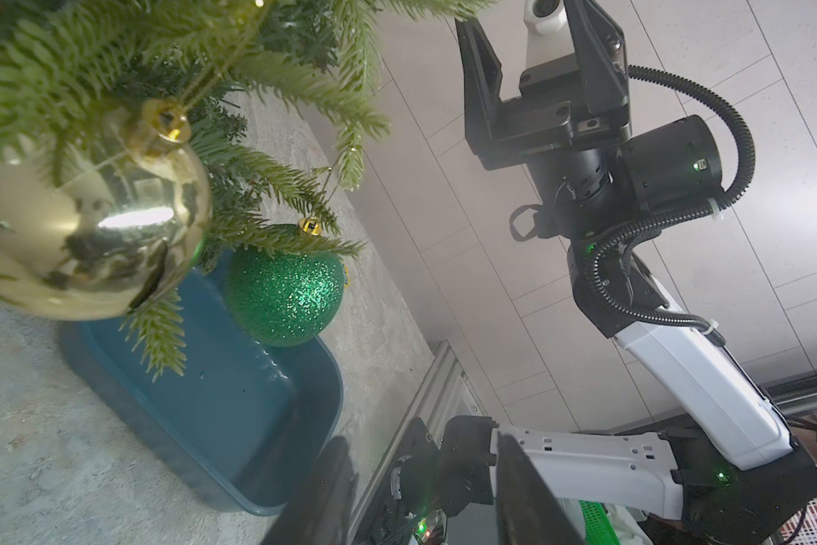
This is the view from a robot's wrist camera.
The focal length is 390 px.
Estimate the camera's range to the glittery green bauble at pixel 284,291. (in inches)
7.0 inches
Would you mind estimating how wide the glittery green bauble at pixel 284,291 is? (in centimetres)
5.3 centimetres
